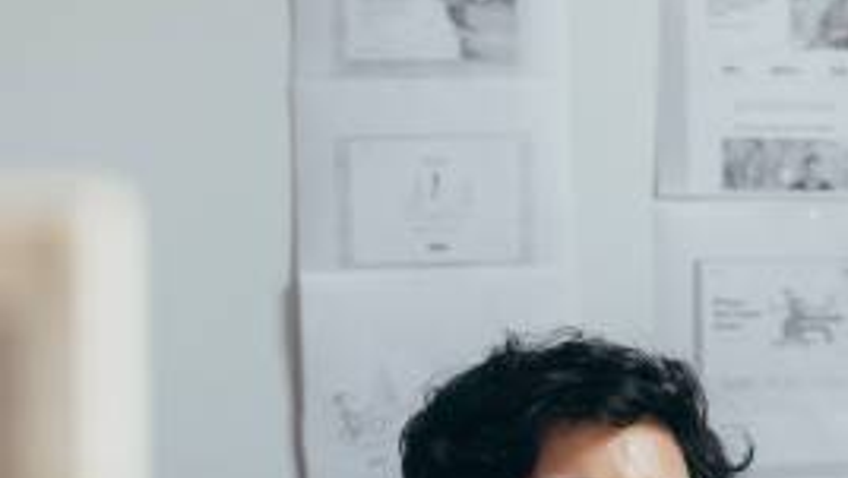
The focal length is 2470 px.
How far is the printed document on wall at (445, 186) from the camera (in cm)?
209.4
